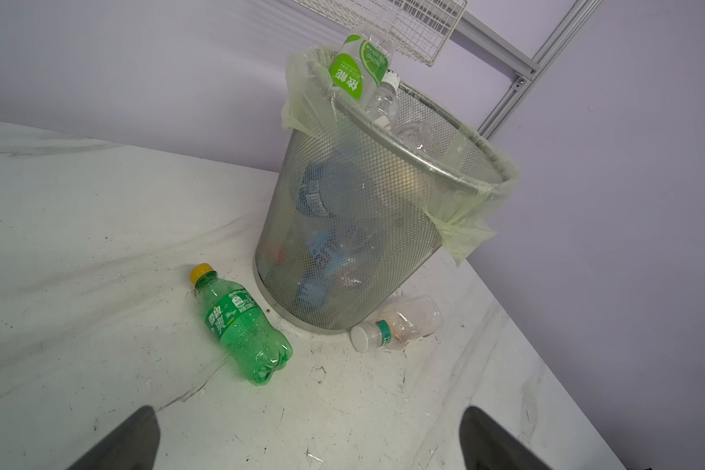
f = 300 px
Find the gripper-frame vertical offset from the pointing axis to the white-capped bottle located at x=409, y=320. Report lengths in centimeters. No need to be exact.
down by 21 cm

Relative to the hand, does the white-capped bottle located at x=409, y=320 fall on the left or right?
right

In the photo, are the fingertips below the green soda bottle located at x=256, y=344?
yes

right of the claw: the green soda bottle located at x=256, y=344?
no

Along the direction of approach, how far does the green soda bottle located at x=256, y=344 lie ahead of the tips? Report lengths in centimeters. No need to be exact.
about 20 cm

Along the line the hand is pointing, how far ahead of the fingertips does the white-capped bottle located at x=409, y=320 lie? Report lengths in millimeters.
about 312 mm

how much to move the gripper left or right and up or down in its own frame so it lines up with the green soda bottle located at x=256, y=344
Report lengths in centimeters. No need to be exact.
left by 6 cm and down by 15 cm

